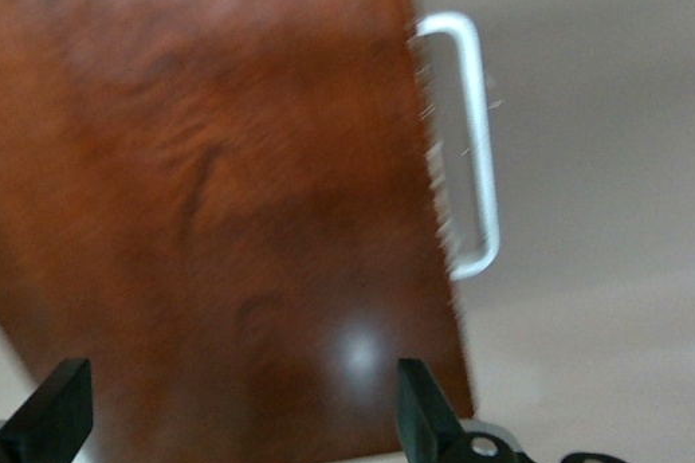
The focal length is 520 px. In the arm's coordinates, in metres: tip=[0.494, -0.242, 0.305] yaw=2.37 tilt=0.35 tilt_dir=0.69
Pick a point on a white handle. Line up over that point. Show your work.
White handle: at (454, 24)
Spot straight below the gripper: (264, 210)
Error right in the picture ≈ 0.143 m
Error up in the picture ≈ 0.055 m
Picture right, in the arm's axes = (cos(yaw), sin(yaw)) = (cos(2.37), sin(2.37)) = (-0.717, 0.697)
Picture up, in the arm's axes = (-sin(yaw), cos(yaw)) = (-0.697, -0.717)
Move = error right · picture right + error up · picture up = 0.143 · (-0.717, 0.697) + 0.055 · (-0.697, -0.717) = (-0.141, 0.060) m
New position = tip + move = (0.494, -0.242) + (-0.141, 0.060) = (0.353, -0.182) m
Distance to move = √((-0.141)² + 0.060²) = 0.153 m
Lined up already (within 0.02 m)? 0.153 ≥ 0.02, so no
